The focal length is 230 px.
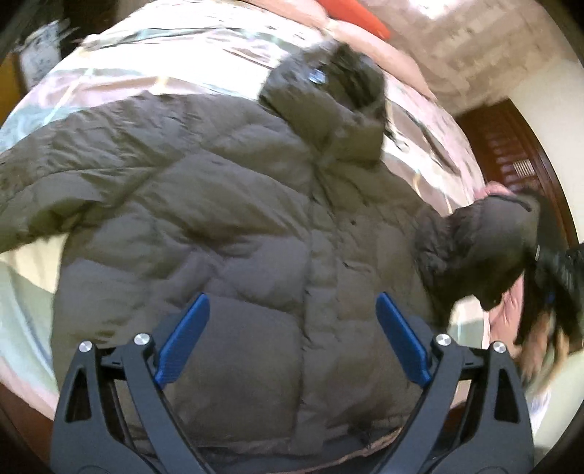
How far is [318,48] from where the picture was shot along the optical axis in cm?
33.5

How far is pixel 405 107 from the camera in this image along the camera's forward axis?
0.710 m

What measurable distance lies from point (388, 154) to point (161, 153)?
472 mm

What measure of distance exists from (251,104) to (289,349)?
343 millimetres

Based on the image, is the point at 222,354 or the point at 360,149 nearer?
the point at 222,354

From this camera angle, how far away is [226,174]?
0.260 m

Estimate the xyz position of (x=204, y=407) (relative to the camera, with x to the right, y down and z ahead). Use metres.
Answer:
(-0.081, 0.161, 0.147)

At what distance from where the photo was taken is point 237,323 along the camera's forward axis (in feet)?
0.693

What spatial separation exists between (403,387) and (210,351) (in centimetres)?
29.1

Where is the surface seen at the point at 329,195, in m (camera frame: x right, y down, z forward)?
(0.057, -0.057, 0.343)

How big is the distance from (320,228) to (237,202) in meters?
0.123

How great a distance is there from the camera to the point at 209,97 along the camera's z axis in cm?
27.3

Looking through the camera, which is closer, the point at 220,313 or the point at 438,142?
the point at 220,313

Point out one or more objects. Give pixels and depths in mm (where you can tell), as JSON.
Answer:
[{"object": "jacket", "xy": [237, 218], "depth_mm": 257}, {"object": "bed", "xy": [120, 76]}]

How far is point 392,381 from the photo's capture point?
9.98 inches

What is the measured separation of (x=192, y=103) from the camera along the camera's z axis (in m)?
0.257

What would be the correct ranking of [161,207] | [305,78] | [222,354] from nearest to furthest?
[222,354], [161,207], [305,78]

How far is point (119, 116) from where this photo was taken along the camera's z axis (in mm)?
196
